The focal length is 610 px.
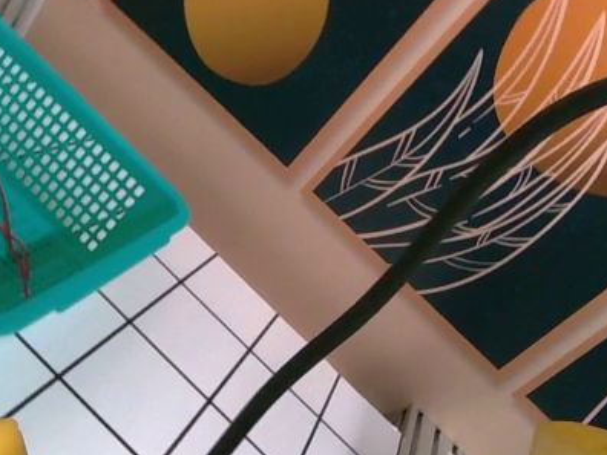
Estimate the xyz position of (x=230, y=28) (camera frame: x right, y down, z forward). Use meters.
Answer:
(-0.087, -0.236, 0.714)

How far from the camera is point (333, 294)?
2.513ft

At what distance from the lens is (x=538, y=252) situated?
68.4 cm

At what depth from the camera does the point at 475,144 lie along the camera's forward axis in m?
0.673

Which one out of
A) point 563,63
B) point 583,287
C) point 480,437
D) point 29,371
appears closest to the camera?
point 29,371

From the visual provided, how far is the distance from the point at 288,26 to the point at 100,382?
443 millimetres

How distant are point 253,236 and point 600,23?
445 millimetres

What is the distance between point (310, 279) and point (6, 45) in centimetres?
43.2

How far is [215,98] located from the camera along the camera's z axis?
742mm

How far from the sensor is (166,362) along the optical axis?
1.735 feet

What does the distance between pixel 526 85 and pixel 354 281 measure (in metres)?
0.294

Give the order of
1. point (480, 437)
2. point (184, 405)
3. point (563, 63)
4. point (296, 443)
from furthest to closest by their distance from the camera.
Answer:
point (480, 437), point (563, 63), point (296, 443), point (184, 405)

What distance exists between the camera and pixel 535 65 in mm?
633

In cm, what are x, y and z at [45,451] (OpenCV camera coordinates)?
(-17.3, 15.0, 39.3)

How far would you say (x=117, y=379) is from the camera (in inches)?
18.83

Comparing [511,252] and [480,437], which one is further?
[480,437]

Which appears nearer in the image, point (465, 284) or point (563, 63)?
point (563, 63)

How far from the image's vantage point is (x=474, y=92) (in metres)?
0.658

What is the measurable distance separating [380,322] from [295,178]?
0.207 metres

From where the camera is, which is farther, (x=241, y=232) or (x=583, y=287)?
(x=241, y=232)

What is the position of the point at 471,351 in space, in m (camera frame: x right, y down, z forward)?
(0.200, 0.148, 0.736)

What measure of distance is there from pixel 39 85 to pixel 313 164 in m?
0.325

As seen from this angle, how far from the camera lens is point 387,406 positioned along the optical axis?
0.785 metres
